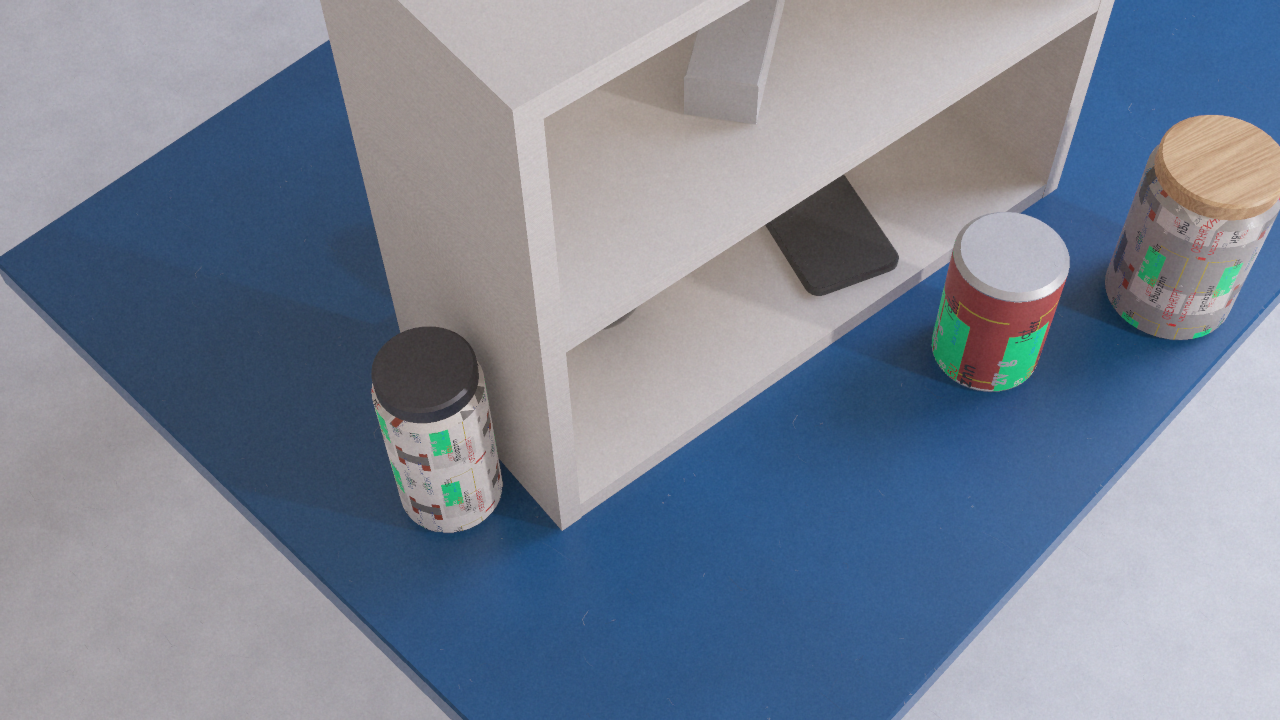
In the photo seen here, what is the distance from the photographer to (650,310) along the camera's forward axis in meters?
1.09

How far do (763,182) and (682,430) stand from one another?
0.651 feet

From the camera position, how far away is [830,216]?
112.4 centimetres

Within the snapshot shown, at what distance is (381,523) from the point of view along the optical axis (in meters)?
1.01

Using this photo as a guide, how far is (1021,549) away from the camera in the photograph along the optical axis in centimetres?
99.3

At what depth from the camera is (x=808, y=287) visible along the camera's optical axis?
3.573ft

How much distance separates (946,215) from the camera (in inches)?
44.63

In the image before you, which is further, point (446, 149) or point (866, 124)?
point (866, 124)

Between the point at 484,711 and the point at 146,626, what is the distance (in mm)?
853

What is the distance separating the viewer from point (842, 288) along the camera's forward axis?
1.09 meters

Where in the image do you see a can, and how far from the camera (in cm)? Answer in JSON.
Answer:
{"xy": [999, 300], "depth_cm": 97.7}

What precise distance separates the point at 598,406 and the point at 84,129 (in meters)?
1.32

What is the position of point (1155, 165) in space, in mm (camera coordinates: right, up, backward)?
(334, 126, -1003)

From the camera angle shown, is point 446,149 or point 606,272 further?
point 606,272

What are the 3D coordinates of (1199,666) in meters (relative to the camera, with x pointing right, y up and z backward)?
(0.585, -0.320, -1.619)

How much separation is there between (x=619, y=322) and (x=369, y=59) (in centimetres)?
30.3

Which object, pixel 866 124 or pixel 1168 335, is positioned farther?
pixel 1168 335

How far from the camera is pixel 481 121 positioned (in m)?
0.73
